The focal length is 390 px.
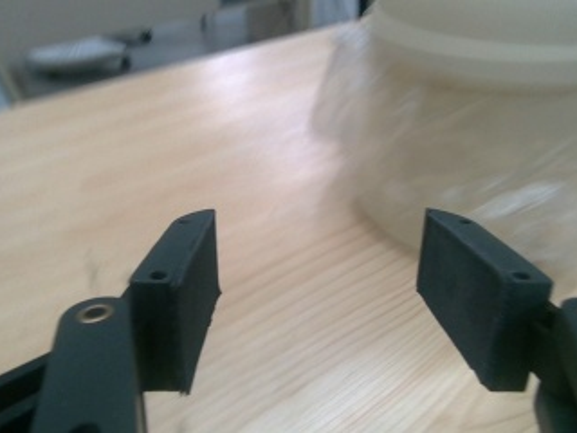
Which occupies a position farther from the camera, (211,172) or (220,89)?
(220,89)

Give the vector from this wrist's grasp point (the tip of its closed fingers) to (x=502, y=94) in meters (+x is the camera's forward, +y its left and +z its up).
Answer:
(0.061, -0.087, 0.060)

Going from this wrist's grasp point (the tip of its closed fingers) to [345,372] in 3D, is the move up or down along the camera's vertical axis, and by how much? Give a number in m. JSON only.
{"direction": "down", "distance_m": 0.076}

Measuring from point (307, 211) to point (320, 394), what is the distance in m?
0.13

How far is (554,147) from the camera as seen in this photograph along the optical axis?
190mm

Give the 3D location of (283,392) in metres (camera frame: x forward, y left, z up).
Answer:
(0.200, 0.002, -0.090)

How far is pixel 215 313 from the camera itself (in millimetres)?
232

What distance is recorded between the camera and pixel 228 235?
0.28 meters

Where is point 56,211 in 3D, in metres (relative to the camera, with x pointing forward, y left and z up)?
(0.293, 0.178, 0.003)

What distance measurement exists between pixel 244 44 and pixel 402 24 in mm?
2016

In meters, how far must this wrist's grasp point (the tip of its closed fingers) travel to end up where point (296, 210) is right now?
0.18

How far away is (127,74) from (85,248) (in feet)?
5.71

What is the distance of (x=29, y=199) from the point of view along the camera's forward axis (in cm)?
30.3

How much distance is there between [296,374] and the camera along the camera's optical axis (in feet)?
0.68

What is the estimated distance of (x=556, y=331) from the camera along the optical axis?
0.217 ft

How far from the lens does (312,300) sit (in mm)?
239

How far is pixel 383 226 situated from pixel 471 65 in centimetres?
12.2

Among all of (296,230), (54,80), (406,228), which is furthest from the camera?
(54,80)

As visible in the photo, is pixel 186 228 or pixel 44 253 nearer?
pixel 186 228

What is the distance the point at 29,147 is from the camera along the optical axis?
0.36m

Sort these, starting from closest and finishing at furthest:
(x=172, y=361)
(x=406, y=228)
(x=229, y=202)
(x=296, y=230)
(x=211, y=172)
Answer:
(x=172, y=361)
(x=406, y=228)
(x=296, y=230)
(x=229, y=202)
(x=211, y=172)

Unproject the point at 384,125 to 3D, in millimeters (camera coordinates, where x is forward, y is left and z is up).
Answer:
(214, -52, 49)

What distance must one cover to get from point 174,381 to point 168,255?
0.080ft

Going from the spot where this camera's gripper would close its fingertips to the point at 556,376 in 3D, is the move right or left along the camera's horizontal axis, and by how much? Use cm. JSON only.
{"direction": "right", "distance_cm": 3.7}

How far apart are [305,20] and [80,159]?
5.073ft

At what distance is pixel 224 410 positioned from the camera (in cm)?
19.3

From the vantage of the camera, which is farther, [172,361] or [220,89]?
[220,89]
